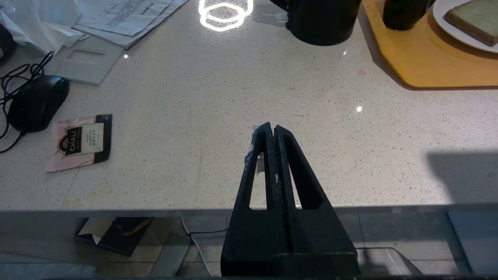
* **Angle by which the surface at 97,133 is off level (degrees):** 8
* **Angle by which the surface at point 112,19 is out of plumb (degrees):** 87
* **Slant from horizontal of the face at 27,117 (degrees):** 20
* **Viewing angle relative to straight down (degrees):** 32
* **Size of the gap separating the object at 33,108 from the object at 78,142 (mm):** 9
